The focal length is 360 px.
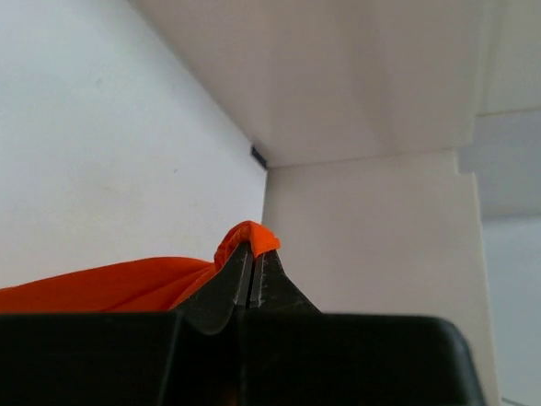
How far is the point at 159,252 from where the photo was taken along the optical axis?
0.628 metres

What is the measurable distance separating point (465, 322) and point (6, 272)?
821 mm

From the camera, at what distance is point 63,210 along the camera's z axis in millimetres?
465

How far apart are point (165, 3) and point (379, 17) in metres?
0.362

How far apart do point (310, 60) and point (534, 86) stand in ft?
1.499

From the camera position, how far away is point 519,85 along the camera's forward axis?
0.727 metres

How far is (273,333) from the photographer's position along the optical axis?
33 mm

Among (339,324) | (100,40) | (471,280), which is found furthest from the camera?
(471,280)

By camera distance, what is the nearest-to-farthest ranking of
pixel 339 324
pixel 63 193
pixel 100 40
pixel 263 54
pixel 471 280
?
pixel 339 324 < pixel 63 193 < pixel 100 40 < pixel 263 54 < pixel 471 280

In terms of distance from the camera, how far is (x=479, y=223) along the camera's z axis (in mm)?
824

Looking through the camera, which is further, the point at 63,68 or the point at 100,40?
the point at 100,40

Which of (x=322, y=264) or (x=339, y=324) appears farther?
(x=322, y=264)

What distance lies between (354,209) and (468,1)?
52.7cm

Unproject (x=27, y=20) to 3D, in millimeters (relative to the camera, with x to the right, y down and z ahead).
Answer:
(-294, -220, 436)

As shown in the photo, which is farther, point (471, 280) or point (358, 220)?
point (358, 220)

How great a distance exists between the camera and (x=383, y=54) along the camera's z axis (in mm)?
667

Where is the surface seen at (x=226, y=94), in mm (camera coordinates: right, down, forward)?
(-98, -243, 814)

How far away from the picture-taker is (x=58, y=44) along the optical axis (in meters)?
0.473

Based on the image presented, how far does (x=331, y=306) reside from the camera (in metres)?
0.892

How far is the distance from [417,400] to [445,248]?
0.902 metres

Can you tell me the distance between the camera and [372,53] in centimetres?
66.8

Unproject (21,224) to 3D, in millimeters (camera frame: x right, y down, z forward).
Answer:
(-289, 25, 414)

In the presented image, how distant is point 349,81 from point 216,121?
306 mm
